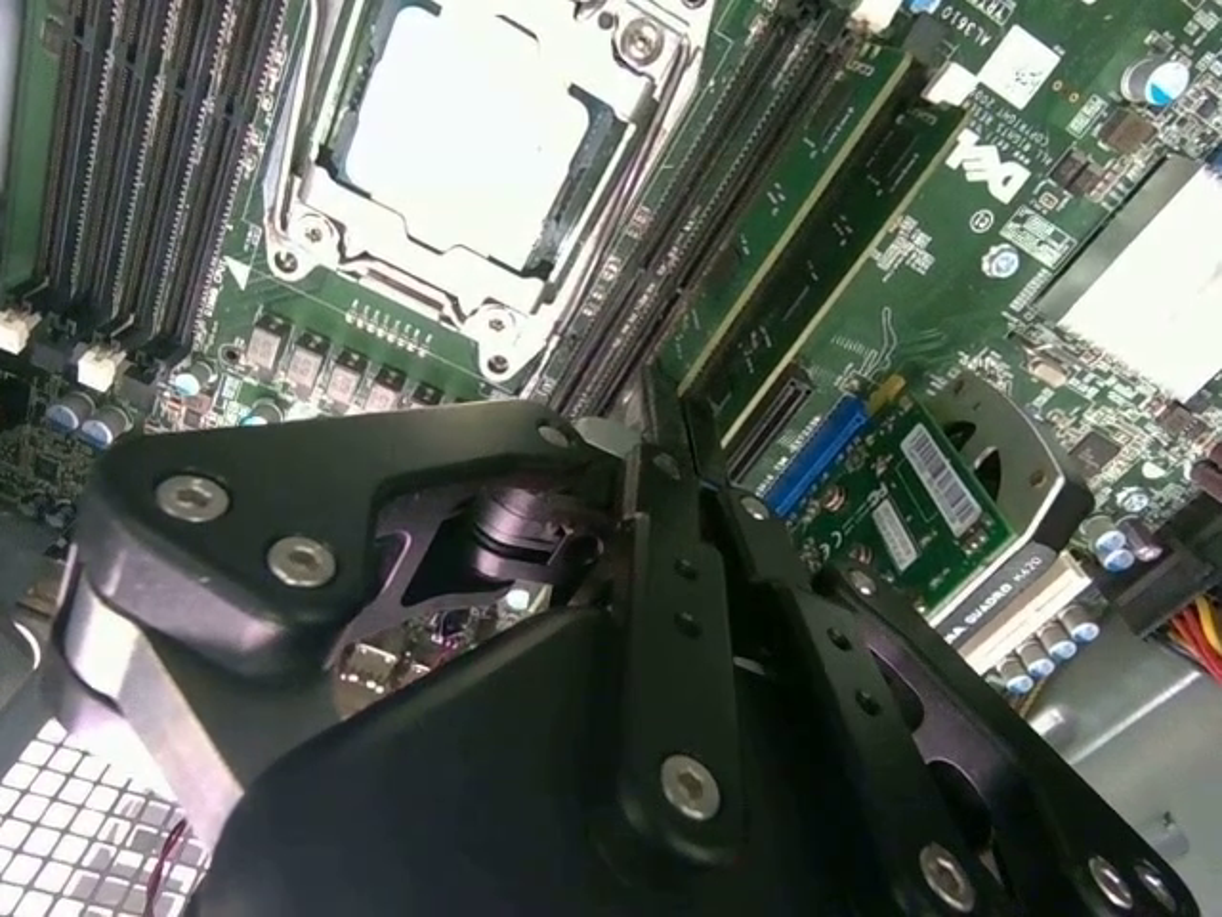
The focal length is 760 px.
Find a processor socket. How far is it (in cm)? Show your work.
Location: (485, 142)
Opposite edges: (332, 60), (630, 207)
Span in pixels = sqrt((630 - 332)**2 + (207 - 60)**2) = 332 px
Real span ~ 6.8 cm
Depth = focal length * real span / span in pixels = 760 * 6.8 / 332 = 15.6 cm
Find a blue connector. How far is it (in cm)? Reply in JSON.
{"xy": [846, 419], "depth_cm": 19.4}
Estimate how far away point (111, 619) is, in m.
0.069
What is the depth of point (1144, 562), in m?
0.216
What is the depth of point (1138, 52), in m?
0.154
